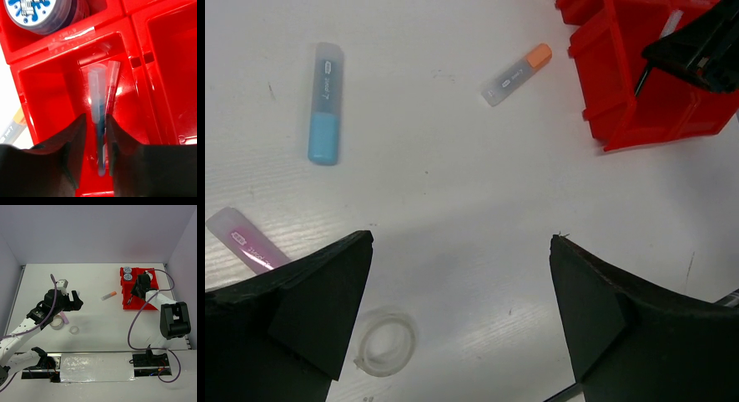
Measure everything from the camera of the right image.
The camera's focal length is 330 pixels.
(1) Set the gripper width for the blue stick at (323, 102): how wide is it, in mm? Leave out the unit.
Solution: 25
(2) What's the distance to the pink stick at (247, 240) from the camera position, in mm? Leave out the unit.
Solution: 267
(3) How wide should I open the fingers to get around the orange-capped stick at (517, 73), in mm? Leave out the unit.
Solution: 25
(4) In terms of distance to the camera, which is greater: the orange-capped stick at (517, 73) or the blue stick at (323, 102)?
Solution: orange-capped stick
